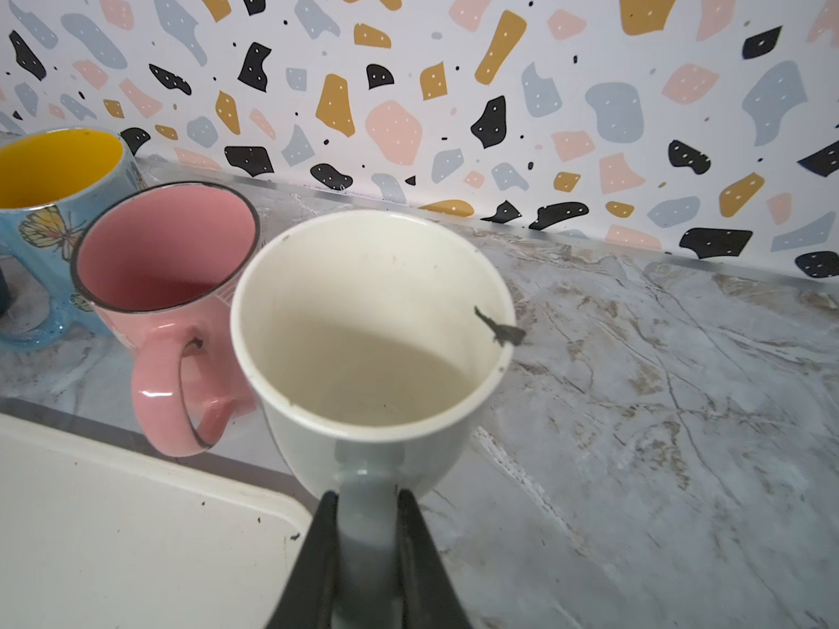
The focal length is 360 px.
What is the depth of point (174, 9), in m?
0.331
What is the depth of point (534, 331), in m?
0.296
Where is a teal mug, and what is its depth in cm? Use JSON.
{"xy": [46, 184], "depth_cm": 24.5}
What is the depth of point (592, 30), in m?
0.274
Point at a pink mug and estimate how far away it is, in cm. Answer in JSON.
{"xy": [165, 252], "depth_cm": 21.2}
